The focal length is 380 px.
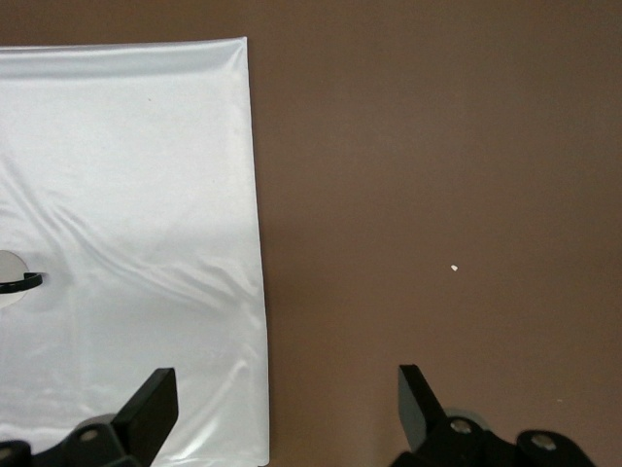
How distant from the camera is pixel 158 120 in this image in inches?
21.73

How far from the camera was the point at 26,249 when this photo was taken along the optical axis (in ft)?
1.896

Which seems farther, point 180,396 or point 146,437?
point 180,396

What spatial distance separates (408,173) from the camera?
1.853 ft

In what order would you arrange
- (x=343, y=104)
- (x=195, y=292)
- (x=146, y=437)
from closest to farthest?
(x=146, y=437), (x=343, y=104), (x=195, y=292)

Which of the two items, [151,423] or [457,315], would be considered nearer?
[151,423]

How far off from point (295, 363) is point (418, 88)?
1.522 ft

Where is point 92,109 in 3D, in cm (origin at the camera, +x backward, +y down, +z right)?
(-54.9, -18.5, -32.5)

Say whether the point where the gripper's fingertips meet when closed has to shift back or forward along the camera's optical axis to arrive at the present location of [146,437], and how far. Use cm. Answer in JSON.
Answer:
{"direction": "back", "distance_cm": 4.2}

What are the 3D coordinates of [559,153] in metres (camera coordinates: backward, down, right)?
(-0.560, -0.123, 0.370)

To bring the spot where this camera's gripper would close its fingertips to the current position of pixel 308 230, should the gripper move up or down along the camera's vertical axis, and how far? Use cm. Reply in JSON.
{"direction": "up", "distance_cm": 6.7}

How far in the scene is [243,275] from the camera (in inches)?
23.08

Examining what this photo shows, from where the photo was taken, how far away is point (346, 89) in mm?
547

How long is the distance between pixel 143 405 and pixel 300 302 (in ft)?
1.567

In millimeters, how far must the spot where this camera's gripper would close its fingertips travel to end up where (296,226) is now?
419

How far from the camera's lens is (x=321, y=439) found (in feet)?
2.064

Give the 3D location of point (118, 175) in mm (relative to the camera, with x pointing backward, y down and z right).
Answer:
(-564, -90, -294)

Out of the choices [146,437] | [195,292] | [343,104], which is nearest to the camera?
[146,437]

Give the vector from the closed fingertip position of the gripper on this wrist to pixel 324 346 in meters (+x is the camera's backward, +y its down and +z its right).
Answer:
(-0.441, 0.120, 0.028)

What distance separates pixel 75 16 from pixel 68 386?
22.46 inches

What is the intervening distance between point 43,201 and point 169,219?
0.636ft

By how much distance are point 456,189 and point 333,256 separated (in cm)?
21.2

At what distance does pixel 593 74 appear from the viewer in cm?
54.4

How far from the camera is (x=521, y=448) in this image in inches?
3.76

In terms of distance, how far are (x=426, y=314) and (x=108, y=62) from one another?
1.998ft

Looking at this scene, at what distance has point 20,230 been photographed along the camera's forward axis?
574 millimetres
